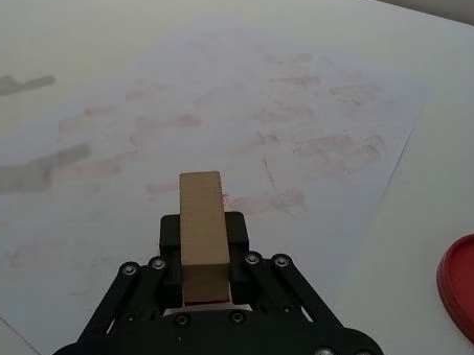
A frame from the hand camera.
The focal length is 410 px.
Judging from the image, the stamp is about 5.3 centimetres long.
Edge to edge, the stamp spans 1.8 centimetres.
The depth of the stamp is 16.1 centimetres.
